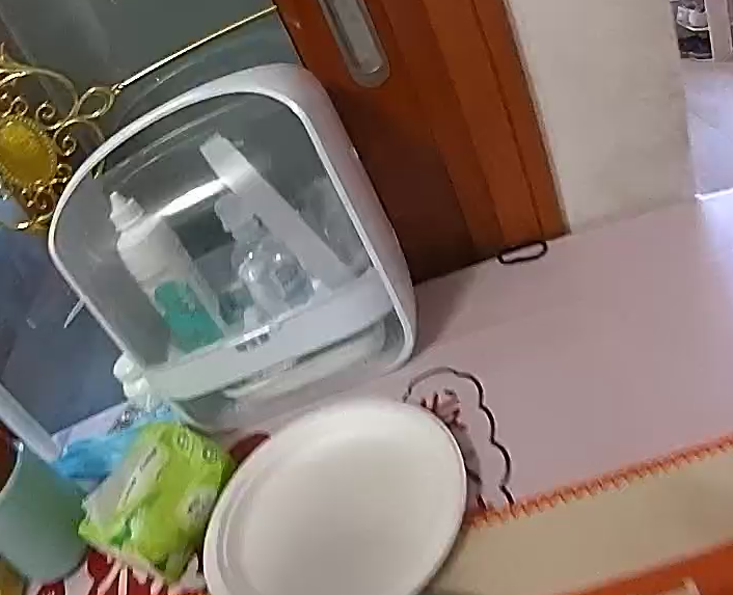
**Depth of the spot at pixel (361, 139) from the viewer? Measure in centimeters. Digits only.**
61.8

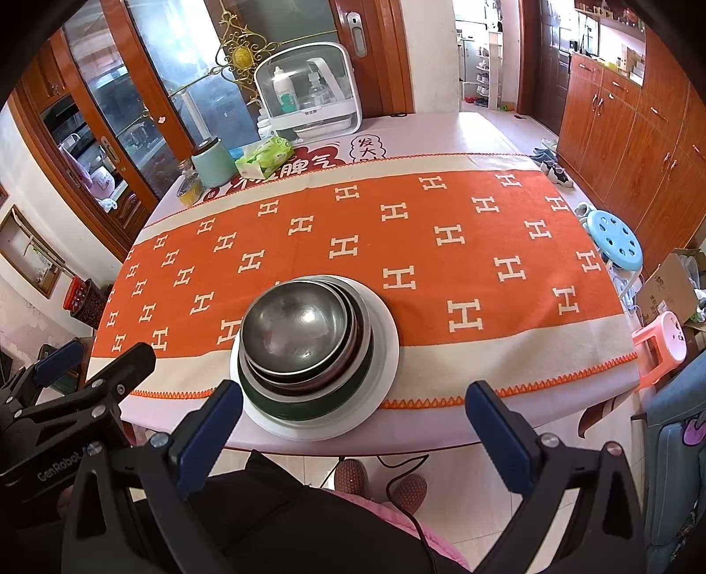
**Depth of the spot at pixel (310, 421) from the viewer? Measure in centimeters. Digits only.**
28.7

